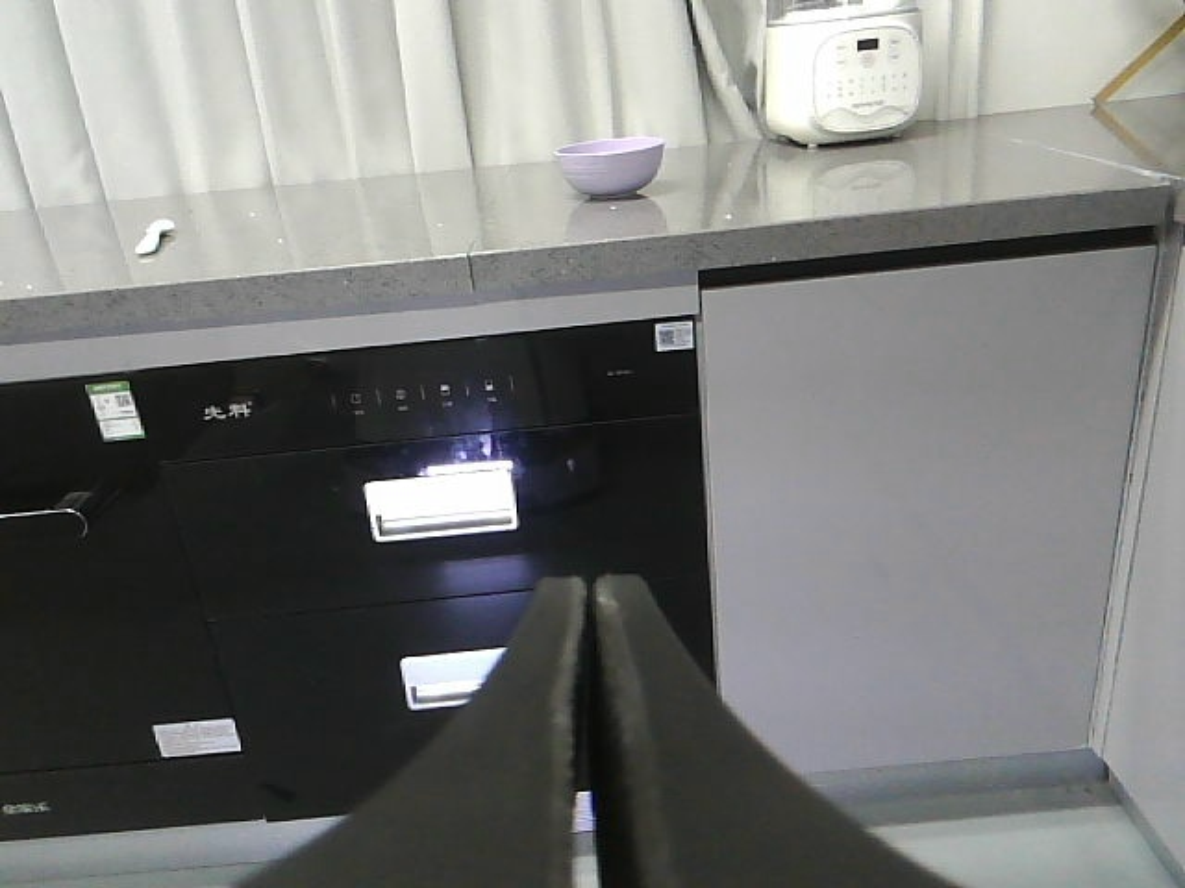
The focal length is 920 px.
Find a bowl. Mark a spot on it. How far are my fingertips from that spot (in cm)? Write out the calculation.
Where the fingertips would meet: pixel (592, 646), depth: about 12.0 cm
Bowl: pixel (602, 167), depth: about 106.0 cm
Forward = object depth - fingertip depth = 106.0 - 12.0 = 94.0 cm
Right of the fingertips: about 1.3 cm
Down from the fingertips: about -31.5 cm
Distance = sqrt(forward^2 + right^2 + down^2) = sqrt(94.0^2 + 1.3^2 + (-31.5)^2) = 99.1 cm
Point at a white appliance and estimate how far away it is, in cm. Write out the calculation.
Pixel: (841, 56)
Edge pixels: (765, 73), (921, 73)
Span in the image = 921 - 765 = 156 px
True span: about 21.6 cm
Distance from the camera = focal length * true span / span in the image = 920 * 21.6 / 156 = 127.4 cm
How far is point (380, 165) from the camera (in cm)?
149.7
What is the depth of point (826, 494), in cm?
102.9
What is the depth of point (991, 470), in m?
1.016
